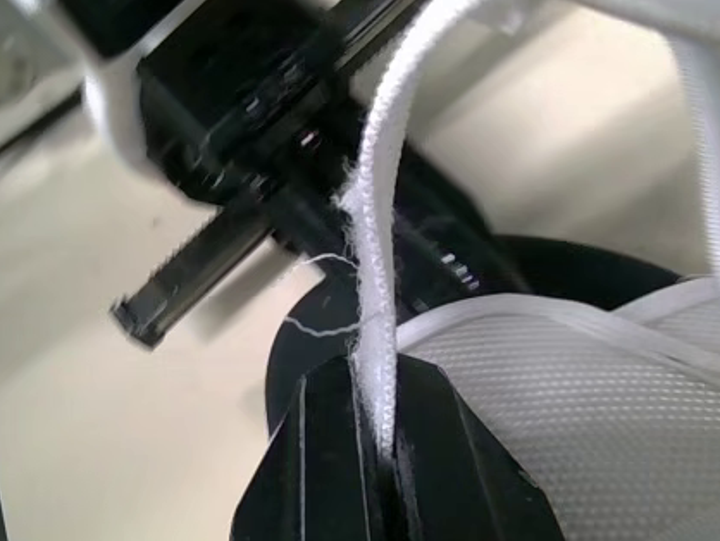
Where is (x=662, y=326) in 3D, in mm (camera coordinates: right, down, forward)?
(50, 9, 113)

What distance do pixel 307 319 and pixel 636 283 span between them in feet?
0.245

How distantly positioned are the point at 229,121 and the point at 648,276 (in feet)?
0.304

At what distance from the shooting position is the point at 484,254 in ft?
0.446

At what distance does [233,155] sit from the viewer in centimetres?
14.2

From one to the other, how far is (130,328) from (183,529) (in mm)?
55

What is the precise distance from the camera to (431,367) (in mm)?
94

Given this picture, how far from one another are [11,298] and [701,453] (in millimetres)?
228

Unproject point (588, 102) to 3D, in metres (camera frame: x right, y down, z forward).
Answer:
(0.061, -0.045, 0.189)

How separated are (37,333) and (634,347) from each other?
0.196m

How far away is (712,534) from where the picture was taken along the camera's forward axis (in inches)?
3.45

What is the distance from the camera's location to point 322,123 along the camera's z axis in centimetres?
15.2

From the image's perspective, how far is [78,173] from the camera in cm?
25.9

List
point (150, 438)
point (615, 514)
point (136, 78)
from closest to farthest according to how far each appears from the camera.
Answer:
point (615, 514), point (136, 78), point (150, 438)

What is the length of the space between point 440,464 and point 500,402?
3.5 centimetres

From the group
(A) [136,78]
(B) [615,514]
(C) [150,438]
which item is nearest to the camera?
(B) [615,514]

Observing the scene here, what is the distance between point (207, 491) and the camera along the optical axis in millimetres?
173

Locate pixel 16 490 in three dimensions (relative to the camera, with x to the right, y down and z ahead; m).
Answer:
(-0.106, 0.068, 0.197)

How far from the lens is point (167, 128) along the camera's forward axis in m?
0.150

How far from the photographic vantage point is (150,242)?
226mm

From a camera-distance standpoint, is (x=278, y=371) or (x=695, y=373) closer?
(x=695, y=373)

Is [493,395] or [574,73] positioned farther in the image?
[574,73]

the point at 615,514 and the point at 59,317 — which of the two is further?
the point at 59,317
